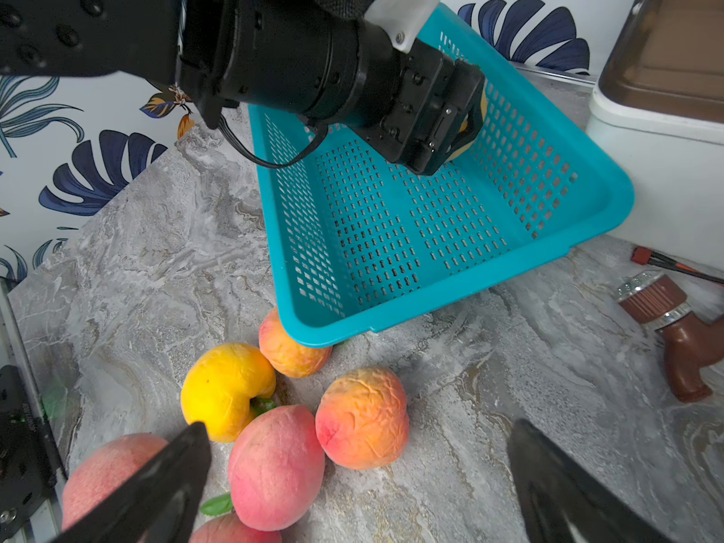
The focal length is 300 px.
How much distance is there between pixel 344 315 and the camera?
0.31 metres

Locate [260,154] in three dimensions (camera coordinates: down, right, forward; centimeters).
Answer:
(-11.5, -10.6, 31.7)

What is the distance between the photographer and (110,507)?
64 millimetres

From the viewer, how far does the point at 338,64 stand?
17.1 cm

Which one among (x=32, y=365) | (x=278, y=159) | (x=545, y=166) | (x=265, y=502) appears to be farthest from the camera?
(x=32, y=365)

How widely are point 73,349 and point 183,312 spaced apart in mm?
167

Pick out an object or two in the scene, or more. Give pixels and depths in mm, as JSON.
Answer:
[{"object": "basket", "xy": [410, 225], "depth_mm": 354}, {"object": "brown tap fitting", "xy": [702, 329], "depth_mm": 226}]

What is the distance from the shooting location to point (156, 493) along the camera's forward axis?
71 mm

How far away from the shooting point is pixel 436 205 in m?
0.36

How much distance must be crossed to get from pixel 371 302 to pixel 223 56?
234 millimetres

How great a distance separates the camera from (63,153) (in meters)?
0.50

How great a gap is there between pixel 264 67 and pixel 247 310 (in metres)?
0.27

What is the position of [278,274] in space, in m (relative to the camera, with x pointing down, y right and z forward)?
(0.002, -0.067, 0.242)

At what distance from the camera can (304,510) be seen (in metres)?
0.23

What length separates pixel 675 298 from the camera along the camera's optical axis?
22.8cm

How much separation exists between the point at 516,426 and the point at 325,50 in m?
0.19

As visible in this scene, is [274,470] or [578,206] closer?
[274,470]

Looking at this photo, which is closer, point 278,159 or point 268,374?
point 268,374
